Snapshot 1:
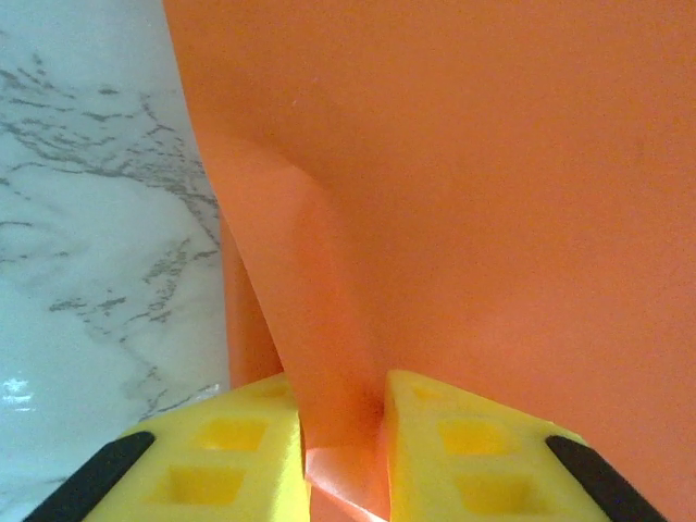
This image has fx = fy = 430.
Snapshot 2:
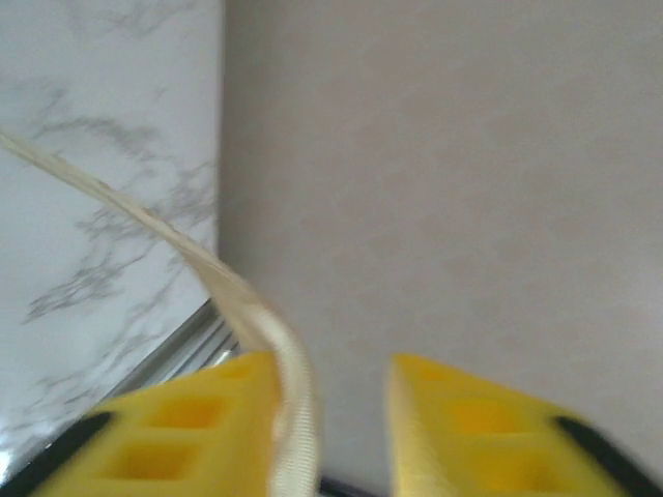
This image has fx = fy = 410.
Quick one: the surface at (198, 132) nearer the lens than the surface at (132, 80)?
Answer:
No.
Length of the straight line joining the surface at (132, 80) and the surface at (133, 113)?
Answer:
0.019 meters.
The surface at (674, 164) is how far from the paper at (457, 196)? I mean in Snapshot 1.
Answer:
0.062 meters.
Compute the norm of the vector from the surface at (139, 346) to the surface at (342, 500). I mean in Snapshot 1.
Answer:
0.057 meters.
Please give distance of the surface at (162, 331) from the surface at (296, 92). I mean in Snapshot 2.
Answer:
0.237 meters.
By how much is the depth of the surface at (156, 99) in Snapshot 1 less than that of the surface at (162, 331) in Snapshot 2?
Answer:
0.266 meters.
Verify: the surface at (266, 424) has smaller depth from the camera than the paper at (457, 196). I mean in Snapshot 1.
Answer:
Yes.
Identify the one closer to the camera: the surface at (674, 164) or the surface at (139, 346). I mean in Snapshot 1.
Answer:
The surface at (139, 346).
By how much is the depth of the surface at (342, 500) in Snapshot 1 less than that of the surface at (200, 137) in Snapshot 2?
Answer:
0.217 meters.
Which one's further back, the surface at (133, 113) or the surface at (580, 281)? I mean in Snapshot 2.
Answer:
The surface at (580, 281).
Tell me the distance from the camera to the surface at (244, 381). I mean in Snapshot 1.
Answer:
0.097 meters.
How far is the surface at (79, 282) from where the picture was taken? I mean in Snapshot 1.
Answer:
0.080 meters.
